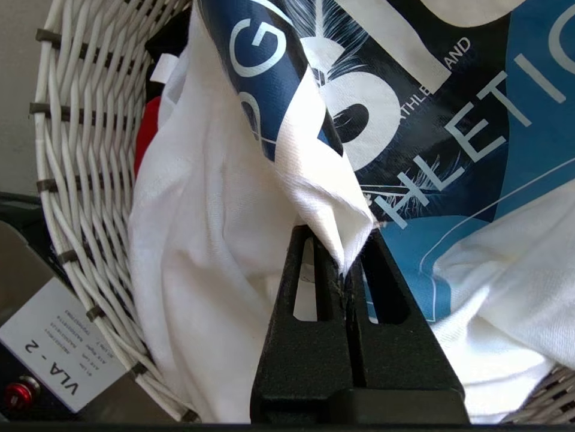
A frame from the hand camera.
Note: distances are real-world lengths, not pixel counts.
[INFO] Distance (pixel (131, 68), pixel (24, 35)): 43.7 cm.
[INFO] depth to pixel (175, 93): 20.4 cm.
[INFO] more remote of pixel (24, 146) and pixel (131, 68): Pixel (24, 146).
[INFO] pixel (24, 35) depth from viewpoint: 56.7 cm.
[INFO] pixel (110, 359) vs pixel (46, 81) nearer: Pixel (46, 81).
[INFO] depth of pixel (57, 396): 36.7 cm.
